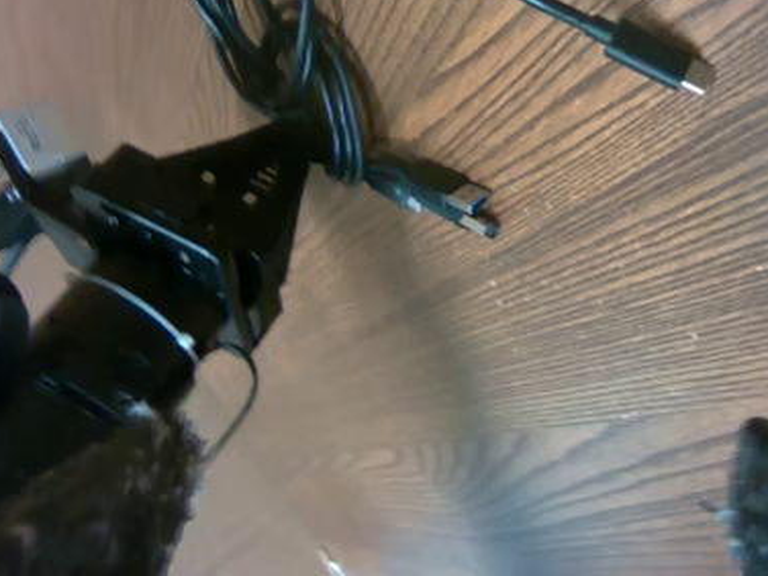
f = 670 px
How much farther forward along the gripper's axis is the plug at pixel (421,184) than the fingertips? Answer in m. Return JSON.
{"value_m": 0.198}
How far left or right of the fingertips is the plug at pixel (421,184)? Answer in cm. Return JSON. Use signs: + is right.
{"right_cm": -2.4}
